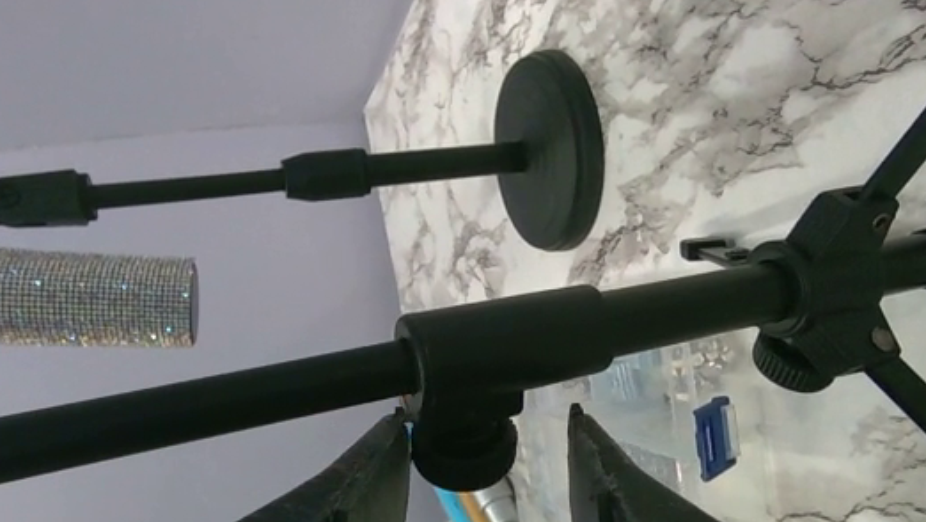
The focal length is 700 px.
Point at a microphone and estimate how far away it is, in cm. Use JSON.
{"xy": [6, 295], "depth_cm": 27.8}
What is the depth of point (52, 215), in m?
0.299
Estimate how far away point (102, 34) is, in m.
0.544
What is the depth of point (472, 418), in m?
0.129
